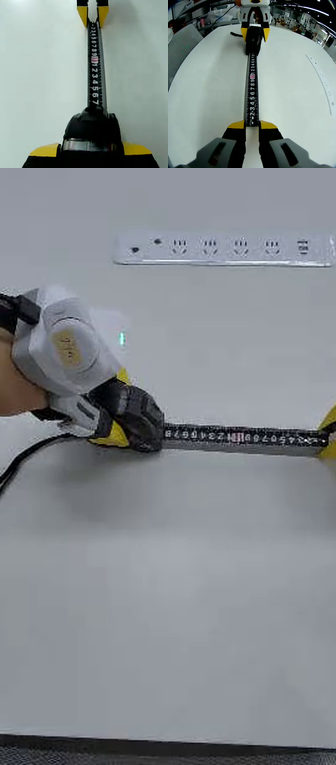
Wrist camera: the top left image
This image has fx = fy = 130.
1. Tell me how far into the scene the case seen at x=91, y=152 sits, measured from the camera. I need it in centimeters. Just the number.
8.0
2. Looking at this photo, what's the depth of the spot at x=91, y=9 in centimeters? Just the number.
30.3
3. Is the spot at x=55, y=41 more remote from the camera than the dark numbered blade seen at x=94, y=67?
Yes
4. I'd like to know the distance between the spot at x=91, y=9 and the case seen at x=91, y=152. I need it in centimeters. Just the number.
33.1
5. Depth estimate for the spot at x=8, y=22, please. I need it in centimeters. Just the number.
35.0
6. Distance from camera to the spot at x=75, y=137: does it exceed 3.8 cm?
Yes
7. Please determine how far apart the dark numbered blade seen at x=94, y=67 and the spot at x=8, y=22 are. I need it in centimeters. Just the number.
36.9
